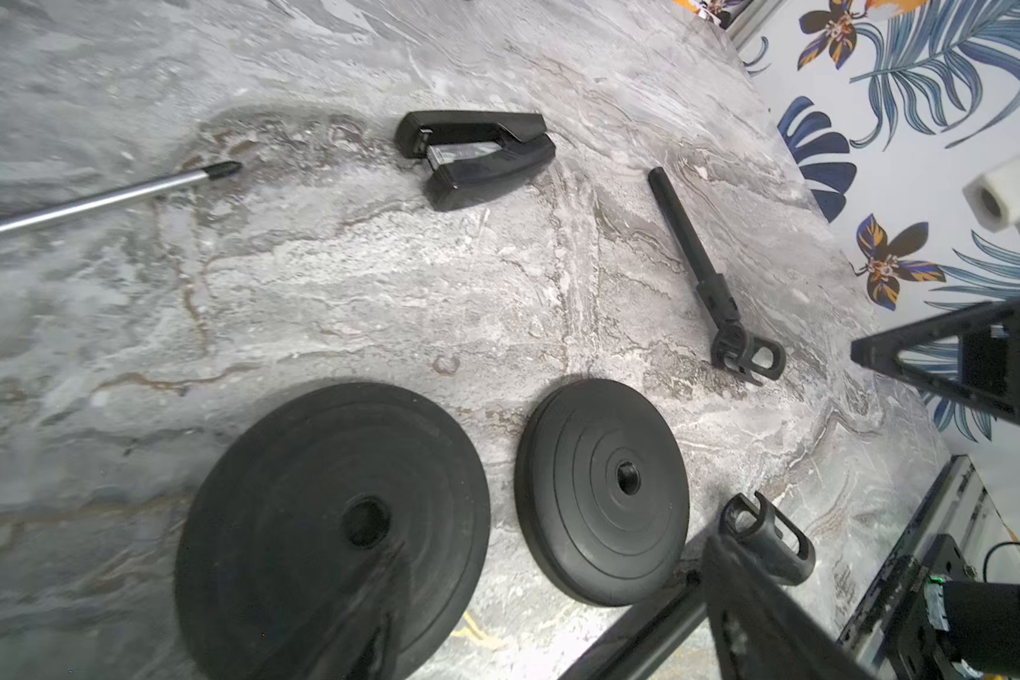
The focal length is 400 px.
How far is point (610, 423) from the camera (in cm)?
23.1
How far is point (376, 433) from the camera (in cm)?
16.5
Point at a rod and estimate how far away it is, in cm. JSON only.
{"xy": [657, 179], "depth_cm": 36.2}
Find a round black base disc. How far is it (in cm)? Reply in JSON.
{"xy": [357, 470], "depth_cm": 15.6}
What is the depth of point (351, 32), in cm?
25.4
